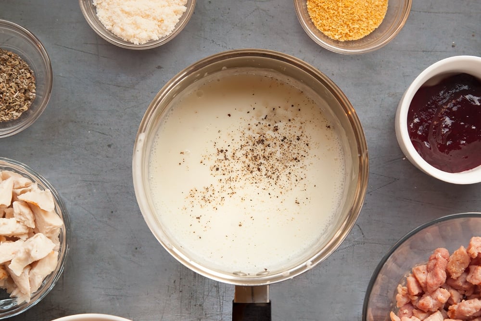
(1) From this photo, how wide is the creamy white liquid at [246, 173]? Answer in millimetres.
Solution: Around 143 mm across.
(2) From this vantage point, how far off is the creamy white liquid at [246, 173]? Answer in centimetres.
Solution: It's roughly 48.2 cm from the lens.
